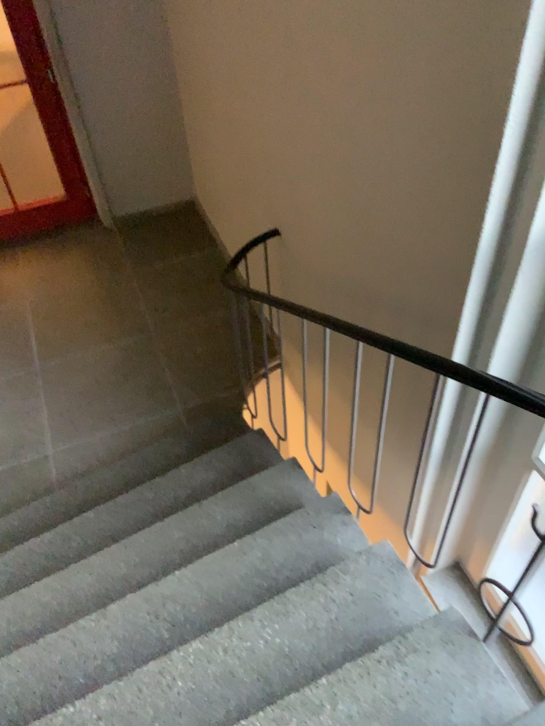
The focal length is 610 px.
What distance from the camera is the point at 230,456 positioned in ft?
9.54

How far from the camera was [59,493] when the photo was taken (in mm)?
2986

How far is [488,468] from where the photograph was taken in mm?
2143

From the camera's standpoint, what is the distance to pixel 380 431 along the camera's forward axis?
2434 mm

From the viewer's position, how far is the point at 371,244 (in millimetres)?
2047

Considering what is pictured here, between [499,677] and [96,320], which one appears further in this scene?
[96,320]

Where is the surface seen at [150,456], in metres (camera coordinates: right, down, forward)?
(-0.62, 0.52, 3.12)

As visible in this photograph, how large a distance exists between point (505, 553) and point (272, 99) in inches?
84.3

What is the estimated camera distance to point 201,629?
79.3 inches

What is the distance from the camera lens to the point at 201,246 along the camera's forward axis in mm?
4516

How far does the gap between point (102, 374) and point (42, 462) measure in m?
0.67

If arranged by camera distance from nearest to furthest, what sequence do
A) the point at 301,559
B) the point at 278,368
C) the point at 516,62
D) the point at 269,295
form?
1. the point at 516,62
2. the point at 301,559
3. the point at 278,368
4. the point at 269,295

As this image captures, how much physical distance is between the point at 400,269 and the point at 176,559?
4.47 feet

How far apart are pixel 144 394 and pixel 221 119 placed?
1641 mm

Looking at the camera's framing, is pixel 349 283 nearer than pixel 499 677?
No

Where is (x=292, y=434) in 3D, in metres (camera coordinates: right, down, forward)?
(0.09, 0.34, 2.65)

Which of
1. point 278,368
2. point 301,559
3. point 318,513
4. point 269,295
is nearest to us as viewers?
point 301,559

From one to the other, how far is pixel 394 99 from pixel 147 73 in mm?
3008

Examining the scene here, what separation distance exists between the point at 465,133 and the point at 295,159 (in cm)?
119

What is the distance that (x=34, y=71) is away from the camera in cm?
399

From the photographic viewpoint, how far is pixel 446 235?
1606 millimetres

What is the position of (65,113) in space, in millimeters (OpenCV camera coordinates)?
(-1429, -1679, 4215)

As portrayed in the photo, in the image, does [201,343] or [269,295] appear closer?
[269,295]
